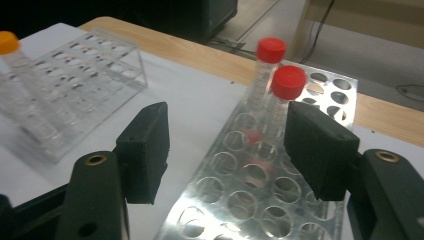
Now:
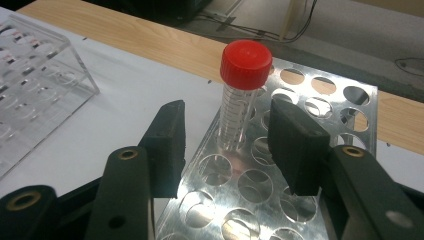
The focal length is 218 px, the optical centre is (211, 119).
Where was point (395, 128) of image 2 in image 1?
[380, 123]
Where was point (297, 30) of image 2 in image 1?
[302, 56]
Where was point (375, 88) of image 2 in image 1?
[355, 81]
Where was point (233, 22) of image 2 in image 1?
[243, 47]
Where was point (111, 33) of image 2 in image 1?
[151, 46]
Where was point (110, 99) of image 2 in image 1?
[156, 92]
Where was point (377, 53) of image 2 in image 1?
[379, 79]
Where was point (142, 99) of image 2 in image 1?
[180, 92]
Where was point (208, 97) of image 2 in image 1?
[231, 93]
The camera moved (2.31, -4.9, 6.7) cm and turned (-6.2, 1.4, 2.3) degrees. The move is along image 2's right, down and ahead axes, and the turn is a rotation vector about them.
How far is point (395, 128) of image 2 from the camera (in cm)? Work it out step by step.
Same point in image 1: (380, 123)
Lens distortion: small
Corrected for the turn = (380, 123) rotated by (6.2, -1.4, -2.3) degrees = (372, 93)
Shift in y = 93 - 128 = -35 px
Pixels from centre = 93 - 119 = -26 px
Depth = (focal length · move down - pixels from centre · move ahead) / shift = (218 · (-4.9) - (-26) · 6.7) / (-35) = (-1068.2 - (-174.2)) / (-35) = -894 / (-35) = 25.5 cm
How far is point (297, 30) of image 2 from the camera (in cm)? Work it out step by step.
Same point in image 1: (302, 56)
Lens distortion: small
Corrected for the turn = (302, 56) rotated by (6.2, -1.4, -2.3) degrees = (296, 27)
Shift in y = 27 - 30 = -3 px, too small to triangulate
Depth ≈ 153.2 cm
